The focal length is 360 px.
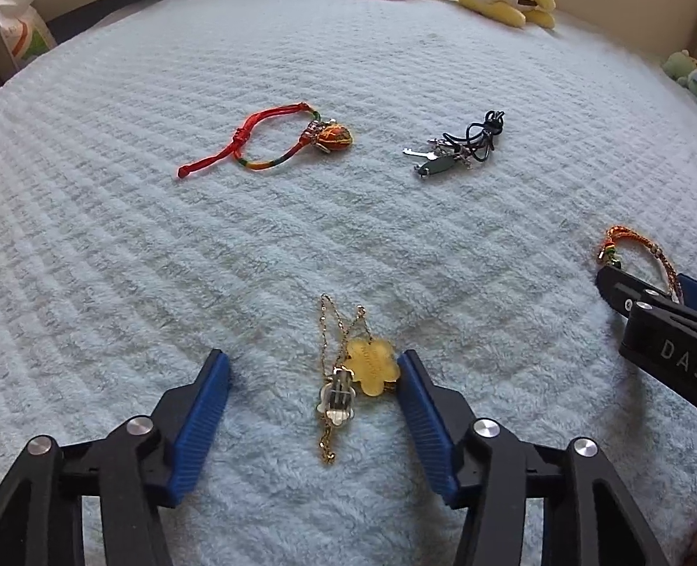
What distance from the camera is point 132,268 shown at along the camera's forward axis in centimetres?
13.6

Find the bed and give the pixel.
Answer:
(80, 287)

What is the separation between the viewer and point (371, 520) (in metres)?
0.088

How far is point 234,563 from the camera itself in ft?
0.251

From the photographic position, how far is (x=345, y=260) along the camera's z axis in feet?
0.466

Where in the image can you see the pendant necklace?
(360, 374)

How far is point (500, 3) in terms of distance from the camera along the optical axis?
0.463 metres

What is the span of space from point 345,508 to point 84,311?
0.418ft

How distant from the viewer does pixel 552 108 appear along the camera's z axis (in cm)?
25.5

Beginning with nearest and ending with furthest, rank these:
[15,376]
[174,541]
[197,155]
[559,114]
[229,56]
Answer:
[174,541] < [15,376] < [197,155] < [559,114] < [229,56]

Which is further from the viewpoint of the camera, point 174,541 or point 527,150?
point 527,150

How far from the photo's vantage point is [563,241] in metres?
0.156

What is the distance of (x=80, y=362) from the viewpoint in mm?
109

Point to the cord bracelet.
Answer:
(279, 141)

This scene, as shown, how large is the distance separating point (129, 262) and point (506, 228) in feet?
0.573

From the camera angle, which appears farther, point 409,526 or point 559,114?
point 559,114

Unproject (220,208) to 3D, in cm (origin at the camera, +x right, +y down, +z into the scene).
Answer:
(-6.0, -3.5, 15.8)

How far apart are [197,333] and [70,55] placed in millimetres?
604

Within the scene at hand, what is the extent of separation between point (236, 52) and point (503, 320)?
13.44 inches

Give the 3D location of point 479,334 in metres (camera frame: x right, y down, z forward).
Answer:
(0.048, 0.019, 0.125)
